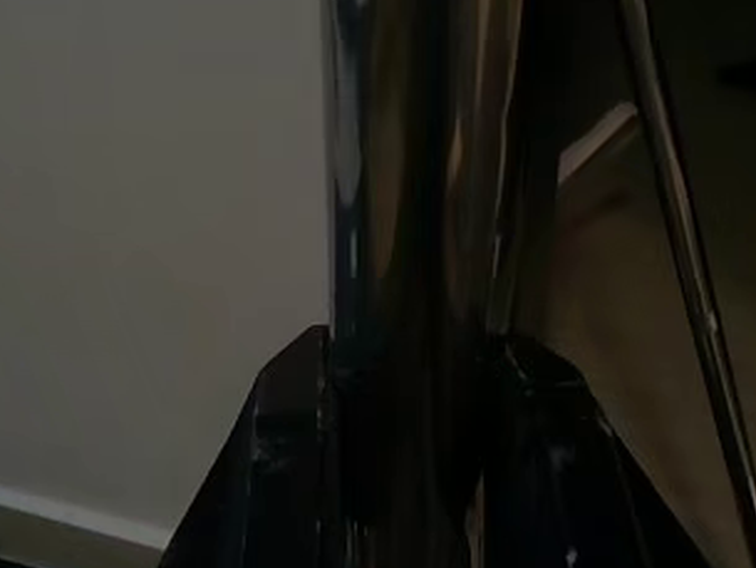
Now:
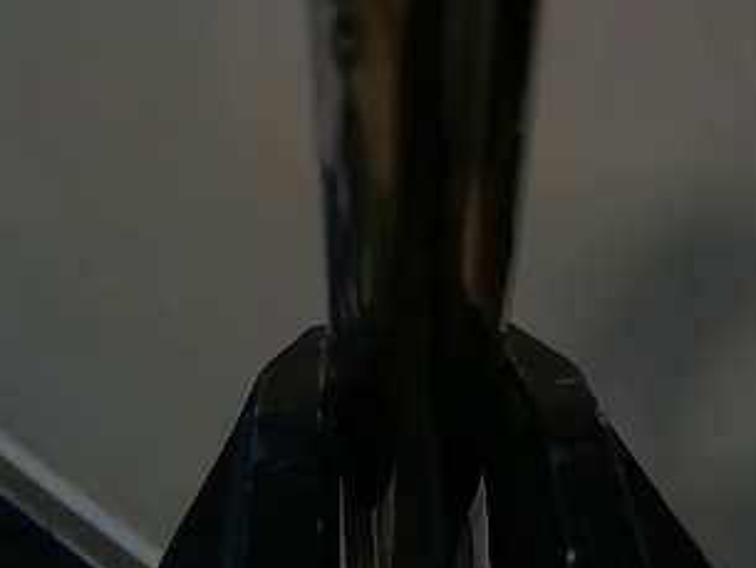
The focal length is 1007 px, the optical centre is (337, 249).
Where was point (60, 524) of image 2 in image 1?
out of view
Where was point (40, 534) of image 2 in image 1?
out of view
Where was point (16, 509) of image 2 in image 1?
out of view
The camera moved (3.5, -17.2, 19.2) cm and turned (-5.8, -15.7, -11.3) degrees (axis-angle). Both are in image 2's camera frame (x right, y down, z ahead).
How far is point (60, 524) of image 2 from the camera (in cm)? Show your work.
Match in image 1: out of view, so can't triangulate
Estimated depth ≈ 85.9 cm
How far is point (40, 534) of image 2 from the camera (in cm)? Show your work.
Match in image 1: out of view, so can't triangulate
Estimated depth ≈ 87.7 cm
